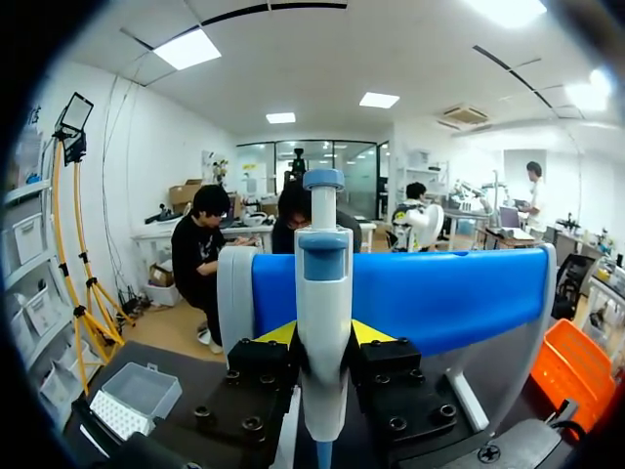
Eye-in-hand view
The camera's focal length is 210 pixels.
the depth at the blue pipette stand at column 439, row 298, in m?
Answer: 0.110 metres
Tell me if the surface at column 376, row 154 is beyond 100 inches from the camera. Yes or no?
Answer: Yes
